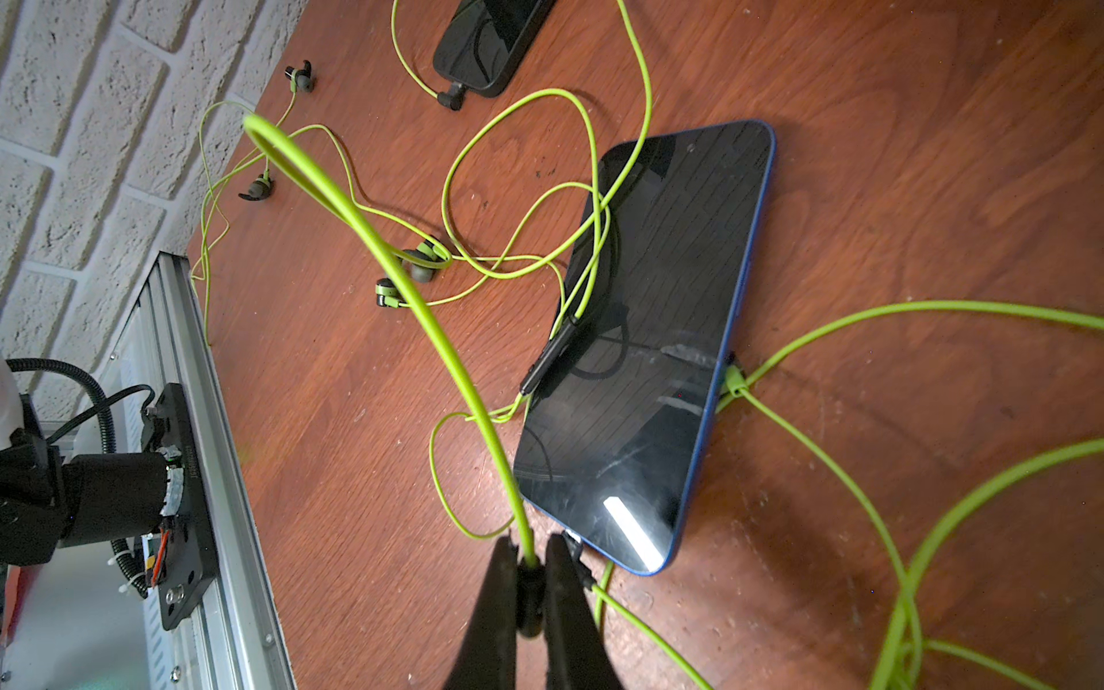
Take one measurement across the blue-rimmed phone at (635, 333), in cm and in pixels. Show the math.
True span ~ 14.4 cm
Edge pixels: (580, 539), (690, 129)
Apparent span = sqrt((690 - 580)**2 + (539 - 129)**2) = 424 px
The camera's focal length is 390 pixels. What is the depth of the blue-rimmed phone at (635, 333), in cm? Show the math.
Depth = focal length * true span / apparent span = 390 * 14.4 / 424 = 13.2 cm
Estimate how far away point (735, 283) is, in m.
0.122
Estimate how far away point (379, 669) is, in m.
0.193
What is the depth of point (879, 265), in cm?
11.6
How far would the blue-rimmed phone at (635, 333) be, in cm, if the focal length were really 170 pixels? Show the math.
Depth = focal length * true span / apparent span = 170 * 14.4 / 424 = 5.8 cm
